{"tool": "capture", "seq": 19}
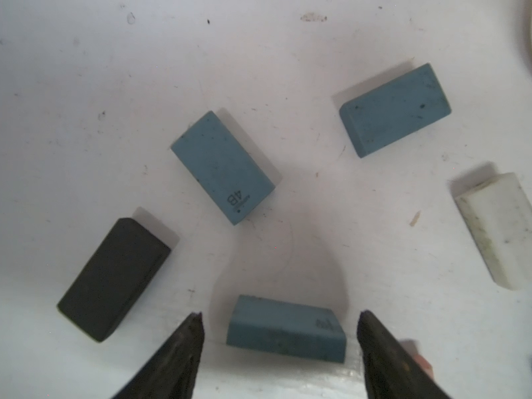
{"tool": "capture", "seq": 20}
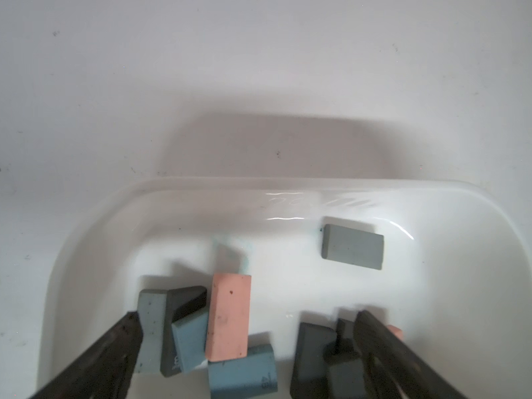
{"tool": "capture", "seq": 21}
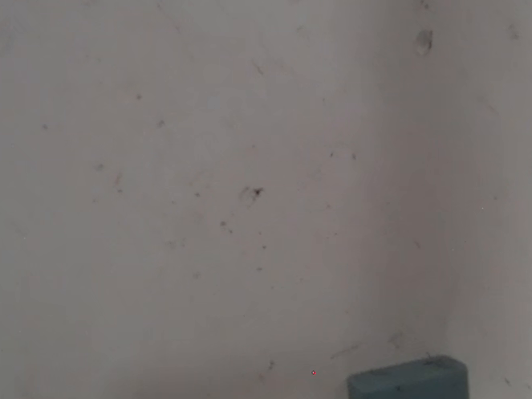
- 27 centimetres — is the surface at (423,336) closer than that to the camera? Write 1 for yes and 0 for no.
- 1
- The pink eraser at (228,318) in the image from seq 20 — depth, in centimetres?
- 13.6 centimetres.
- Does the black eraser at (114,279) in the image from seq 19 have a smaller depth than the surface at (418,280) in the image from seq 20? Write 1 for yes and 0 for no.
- 1
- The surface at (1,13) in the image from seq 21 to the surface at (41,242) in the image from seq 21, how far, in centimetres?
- 3.6 centimetres.
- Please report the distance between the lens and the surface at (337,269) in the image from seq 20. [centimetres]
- 17.8 centimetres.
